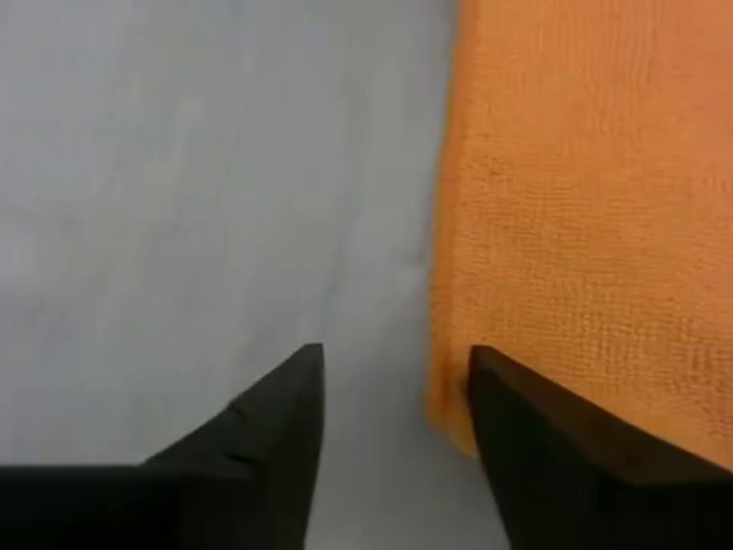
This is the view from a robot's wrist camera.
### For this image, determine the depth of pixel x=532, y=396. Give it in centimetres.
Approx. 7.9 centimetres

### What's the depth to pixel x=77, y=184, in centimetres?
Approx. 14.9 centimetres

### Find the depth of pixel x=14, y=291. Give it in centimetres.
Approx. 14.5 centimetres

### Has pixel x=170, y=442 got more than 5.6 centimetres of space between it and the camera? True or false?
True

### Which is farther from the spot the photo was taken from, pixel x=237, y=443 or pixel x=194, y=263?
Pixel x=194, y=263

